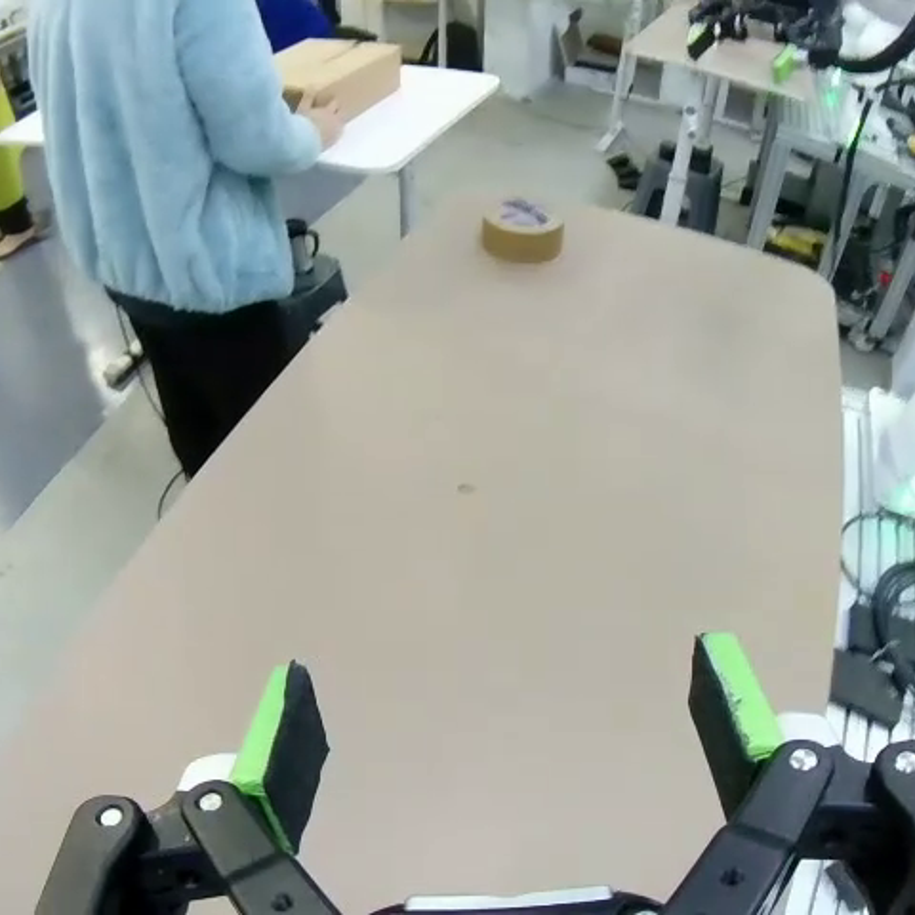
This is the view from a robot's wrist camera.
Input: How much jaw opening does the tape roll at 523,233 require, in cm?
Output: The tape roll at 523,233: about 10.3 cm.
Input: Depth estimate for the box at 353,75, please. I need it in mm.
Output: 1196 mm, roughly.
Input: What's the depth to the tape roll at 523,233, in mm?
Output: Approximately 827 mm.
